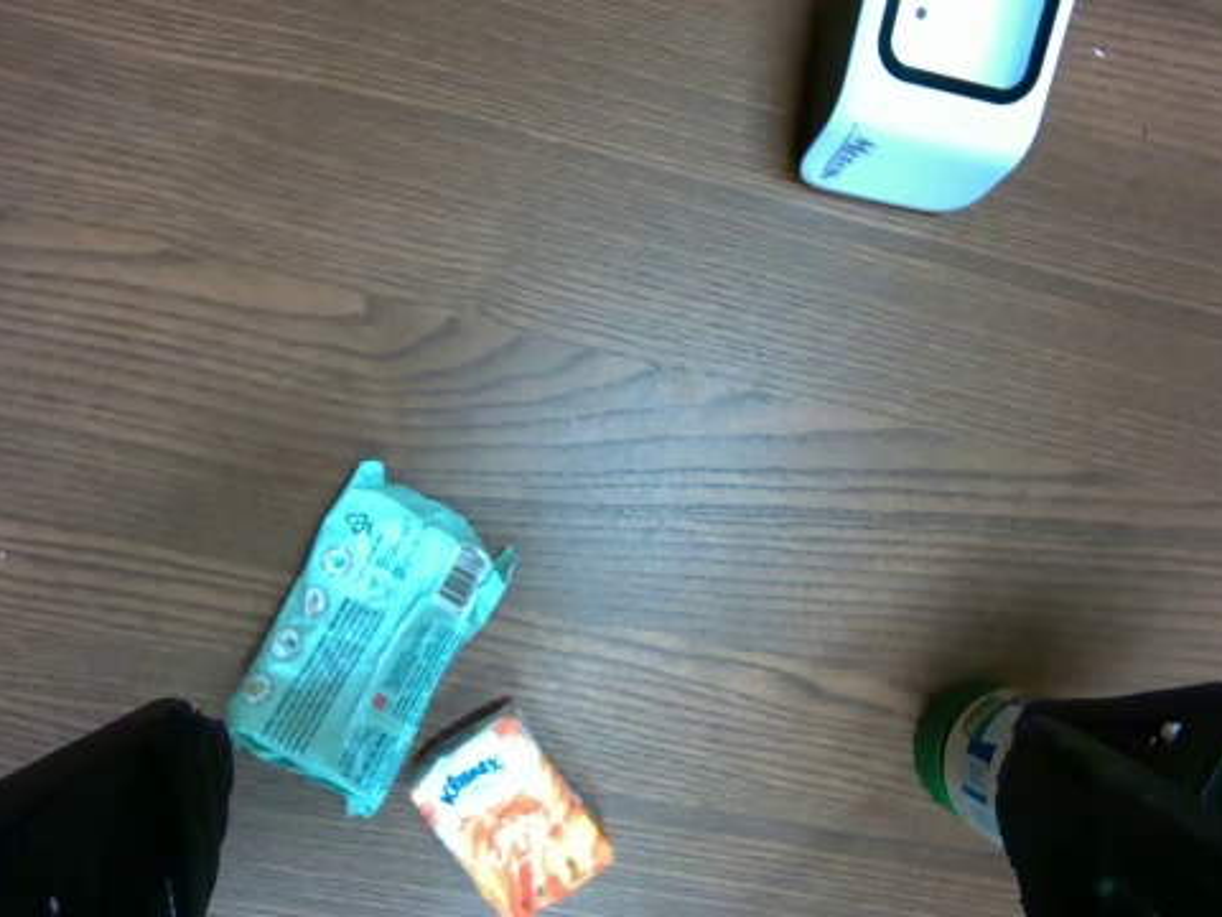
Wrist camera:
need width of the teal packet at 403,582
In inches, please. Around 2.7 in
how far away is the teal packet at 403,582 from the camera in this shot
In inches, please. Around 13.2 in
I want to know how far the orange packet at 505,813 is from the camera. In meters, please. Around 0.328 m
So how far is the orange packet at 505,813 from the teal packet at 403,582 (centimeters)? Around 10.1 cm
